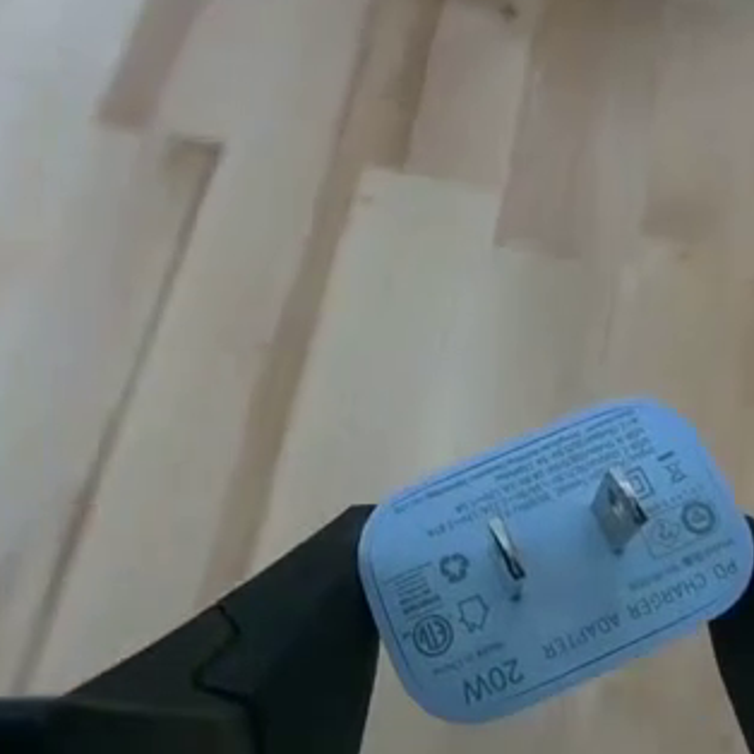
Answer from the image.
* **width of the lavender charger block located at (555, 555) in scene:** 2.5 cm
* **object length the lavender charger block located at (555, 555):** 3.9 cm
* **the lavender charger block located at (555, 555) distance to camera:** 8.1 cm
